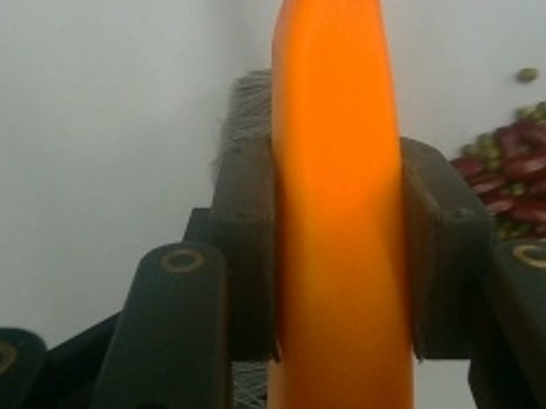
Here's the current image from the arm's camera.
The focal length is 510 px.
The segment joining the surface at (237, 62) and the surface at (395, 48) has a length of 2 in.
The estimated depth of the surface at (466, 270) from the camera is 3 in.
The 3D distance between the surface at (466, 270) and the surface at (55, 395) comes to 2 in.
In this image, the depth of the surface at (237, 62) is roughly 6 in.
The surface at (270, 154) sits 4 in from the camera.
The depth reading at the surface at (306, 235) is 3 in.
